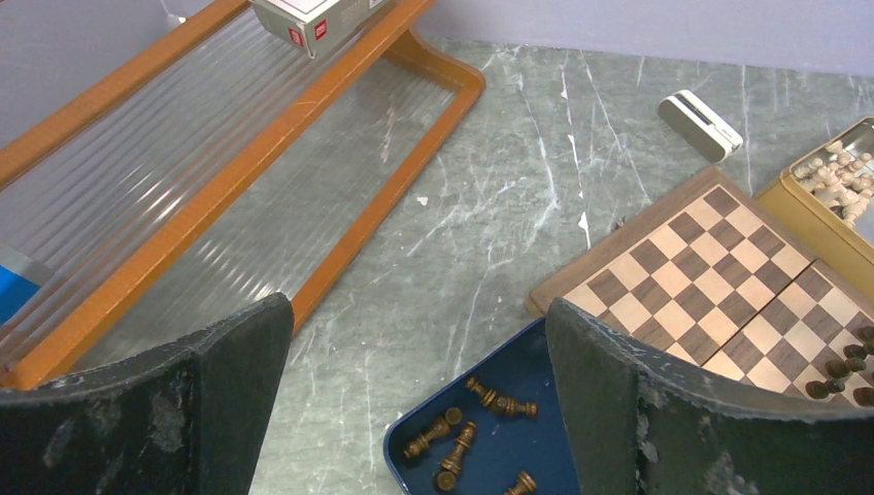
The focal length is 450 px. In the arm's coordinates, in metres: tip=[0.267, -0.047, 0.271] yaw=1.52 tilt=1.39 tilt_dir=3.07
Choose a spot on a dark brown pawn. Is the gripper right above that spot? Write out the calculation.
Dark brown pawn: pixel (438, 430)
Where the gripper would land: (400, 419)
Offset right in the image ≈ 0.032 m
Offset up in the image ≈ -0.010 m
Image right, in the arm's axes = (cos(yaw), sin(yaw)) = (cos(1.52), sin(1.52)) = (0.051, 0.999)
Image up, in the arm's axes = (-sin(yaw), cos(yaw)) = (-0.999, 0.051)
Move = offset right · image right + offset up · image up = 0.032 · (0.051, 0.999) + (-0.010) · (-0.999, 0.051) = (0.012, 0.031) m
Goal = tip + move = (0.267, -0.047) + (0.012, 0.031) = (0.279, -0.016) m
Distance to move = √(0.012² + 0.031²) = 0.033 m
Lined up (within 0.02 m)? 0.033 ≥ 0.02, so no
